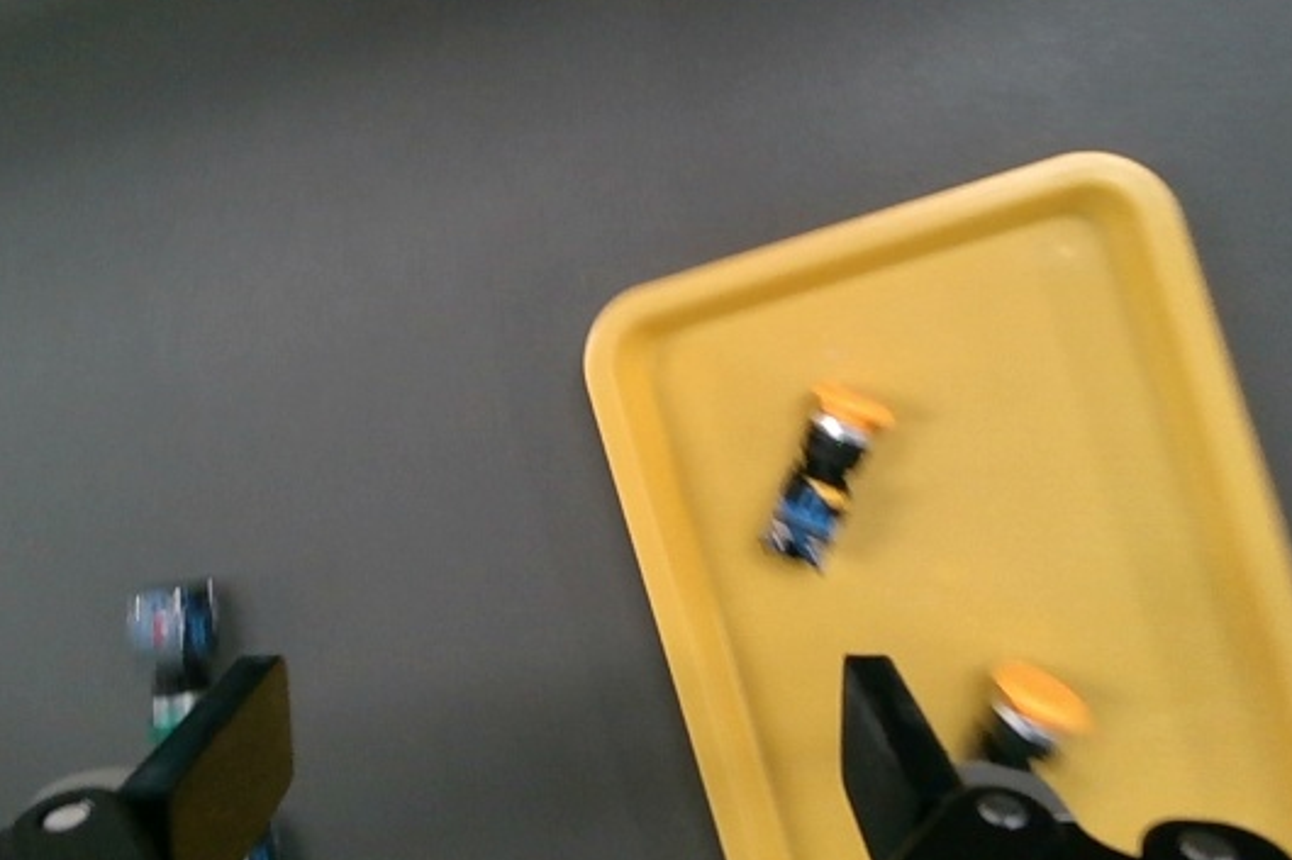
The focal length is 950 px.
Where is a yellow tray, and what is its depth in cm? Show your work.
Position in the image: (1090, 403)
Edges: (679, 694), (1282, 516)
Span in pixels = sqrt((1282 - 679)**2 + (694 - 516)**2) = 629 px
Actual span ~ 27.2 cm
Distance = focal length * actual span / span in pixels = 950 * 27.2 / 629 = 41.1 cm
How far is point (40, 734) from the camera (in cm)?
55.5
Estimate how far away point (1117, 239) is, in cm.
41.7
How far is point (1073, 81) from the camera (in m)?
0.42
